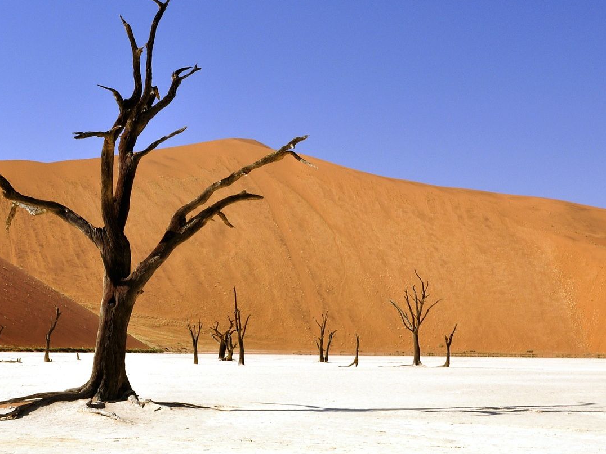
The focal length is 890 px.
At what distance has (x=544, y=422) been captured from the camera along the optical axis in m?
14.1

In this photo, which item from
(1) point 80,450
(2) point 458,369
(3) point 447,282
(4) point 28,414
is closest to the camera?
(1) point 80,450

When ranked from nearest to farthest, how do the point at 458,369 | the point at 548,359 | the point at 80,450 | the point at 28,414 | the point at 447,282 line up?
1. the point at 80,450
2. the point at 28,414
3. the point at 458,369
4. the point at 548,359
5. the point at 447,282

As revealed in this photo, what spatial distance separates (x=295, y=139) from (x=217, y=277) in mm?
60621

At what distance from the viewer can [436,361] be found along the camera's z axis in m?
45.8

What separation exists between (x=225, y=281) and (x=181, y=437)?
63.5m

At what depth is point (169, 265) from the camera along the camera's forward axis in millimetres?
75913

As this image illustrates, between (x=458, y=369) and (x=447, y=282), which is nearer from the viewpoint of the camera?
(x=458, y=369)

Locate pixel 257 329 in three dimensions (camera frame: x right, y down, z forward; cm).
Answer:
(-353, 795, 6908)

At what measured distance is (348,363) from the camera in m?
42.2

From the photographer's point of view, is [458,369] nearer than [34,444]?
No

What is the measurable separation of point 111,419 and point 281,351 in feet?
163

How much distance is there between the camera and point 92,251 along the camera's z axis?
7997 centimetres

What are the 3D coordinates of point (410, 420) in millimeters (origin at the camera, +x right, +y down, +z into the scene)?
(1717, 3078, 14187)

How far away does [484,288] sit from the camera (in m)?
77.0

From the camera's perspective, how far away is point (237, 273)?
75895 mm

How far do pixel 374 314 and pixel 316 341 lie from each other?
290 inches

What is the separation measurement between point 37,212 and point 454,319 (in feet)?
197

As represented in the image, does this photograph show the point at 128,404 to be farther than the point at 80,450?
Yes

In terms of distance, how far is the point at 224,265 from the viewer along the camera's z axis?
76.8 meters

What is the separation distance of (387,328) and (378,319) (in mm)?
1423

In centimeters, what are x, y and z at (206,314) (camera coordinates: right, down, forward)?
(-758, 690, 7085)

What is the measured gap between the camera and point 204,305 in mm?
71842
